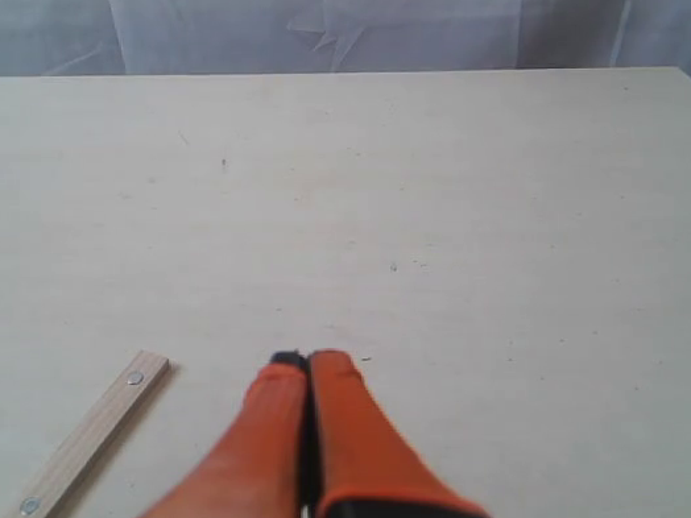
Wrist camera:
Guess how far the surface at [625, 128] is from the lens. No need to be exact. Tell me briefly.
0.56m from the camera.

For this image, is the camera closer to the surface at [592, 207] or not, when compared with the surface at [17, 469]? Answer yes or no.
no

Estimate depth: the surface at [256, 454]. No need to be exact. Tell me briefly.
Looks like 0.08m.

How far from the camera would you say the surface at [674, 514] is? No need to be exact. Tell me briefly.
Roughly 0.29m.

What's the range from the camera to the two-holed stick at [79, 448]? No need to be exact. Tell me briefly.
Its depth is about 0.30m.

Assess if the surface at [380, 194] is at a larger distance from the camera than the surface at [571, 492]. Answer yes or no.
yes

